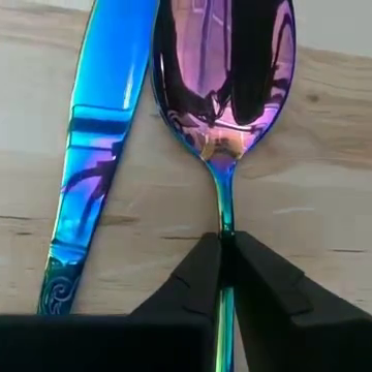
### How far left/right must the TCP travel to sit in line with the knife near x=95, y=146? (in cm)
3.8 centimeters to the left, more or less.

